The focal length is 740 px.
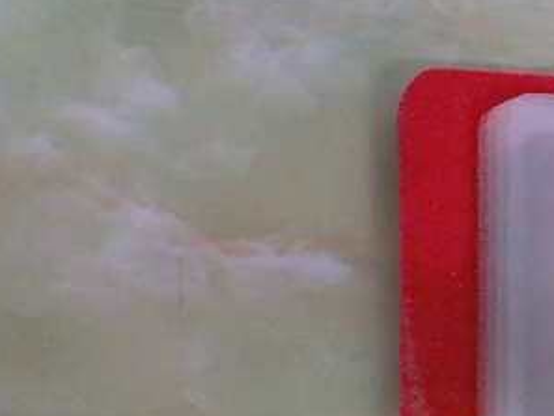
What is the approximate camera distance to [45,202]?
0.101 meters

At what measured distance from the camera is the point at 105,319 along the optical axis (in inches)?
3.90

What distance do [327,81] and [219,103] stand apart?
1.7 cm

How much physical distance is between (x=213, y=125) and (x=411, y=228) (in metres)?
0.032

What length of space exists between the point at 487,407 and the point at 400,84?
0.162ft

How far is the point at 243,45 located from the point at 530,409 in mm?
67

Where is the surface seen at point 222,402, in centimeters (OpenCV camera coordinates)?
(-0.8, 2.7, 10.0)

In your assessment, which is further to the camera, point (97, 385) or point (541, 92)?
point (541, 92)

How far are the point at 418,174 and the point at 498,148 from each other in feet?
0.040

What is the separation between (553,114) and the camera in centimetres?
11.3

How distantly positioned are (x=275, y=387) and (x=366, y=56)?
51 millimetres

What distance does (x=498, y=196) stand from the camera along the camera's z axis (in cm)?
11.0

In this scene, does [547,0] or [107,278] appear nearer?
[107,278]

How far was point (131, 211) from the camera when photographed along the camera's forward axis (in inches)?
4.05

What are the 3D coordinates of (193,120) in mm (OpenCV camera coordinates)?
(-12, -13, 107)

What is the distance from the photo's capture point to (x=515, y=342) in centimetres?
10.6

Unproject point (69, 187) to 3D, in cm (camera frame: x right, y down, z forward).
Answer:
(-2.9, -0.3, 10.2)

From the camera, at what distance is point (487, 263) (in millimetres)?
108

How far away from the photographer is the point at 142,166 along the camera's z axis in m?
0.105

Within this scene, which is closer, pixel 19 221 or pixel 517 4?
pixel 19 221

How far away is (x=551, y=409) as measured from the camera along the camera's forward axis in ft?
0.343
